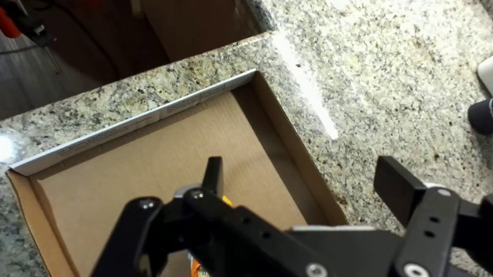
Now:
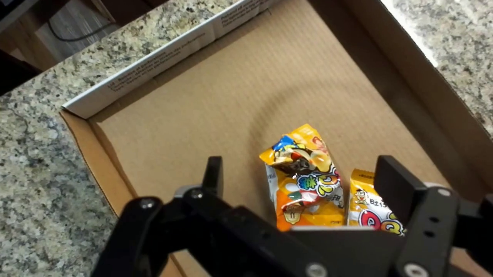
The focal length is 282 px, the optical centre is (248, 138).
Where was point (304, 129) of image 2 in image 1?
hidden
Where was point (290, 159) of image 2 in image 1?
hidden
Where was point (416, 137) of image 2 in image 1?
[302, 211]
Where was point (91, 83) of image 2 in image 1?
[38, 142]
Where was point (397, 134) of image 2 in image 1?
[289, 208]
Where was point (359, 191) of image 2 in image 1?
hidden
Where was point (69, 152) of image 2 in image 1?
[2, 205]
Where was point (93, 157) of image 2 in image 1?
[31, 215]
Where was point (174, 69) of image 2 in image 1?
[119, 139]
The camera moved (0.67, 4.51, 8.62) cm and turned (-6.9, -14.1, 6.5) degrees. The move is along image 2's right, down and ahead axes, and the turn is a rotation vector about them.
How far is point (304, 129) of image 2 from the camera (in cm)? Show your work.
In image 1: hidden, so can't triangulate
Depth by eye ≈ 27.4 cm
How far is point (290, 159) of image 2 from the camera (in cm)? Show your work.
In image 1: hidden, so can't triangulate
Depth by eye ≈ 25.8 cm
